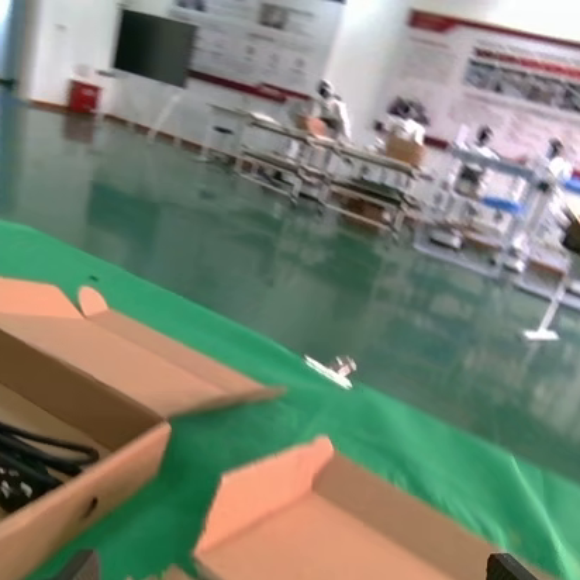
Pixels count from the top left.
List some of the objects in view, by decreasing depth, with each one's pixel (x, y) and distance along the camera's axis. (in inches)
1. red box: [83, 96], 232.1 in
2. black monitor screen: [152, 47], 220.5 in
3. wall poster: [269, 48], 209.1 in
4. white robot: [325, 106], 191.6 in
5. open cardboard box: [413, 154], 174.9 in

